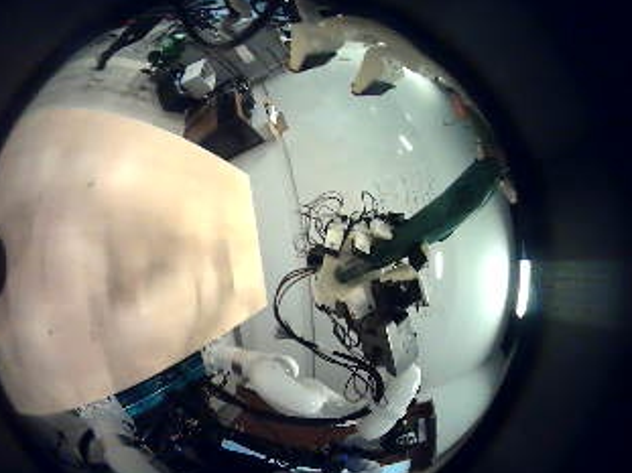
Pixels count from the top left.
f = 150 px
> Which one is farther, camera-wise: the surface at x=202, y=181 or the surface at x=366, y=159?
The surface at x=366, y=159.
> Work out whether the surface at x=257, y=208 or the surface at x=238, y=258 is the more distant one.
The surface at x=257, y=208.
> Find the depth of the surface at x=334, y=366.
Roughly 1065 mm.
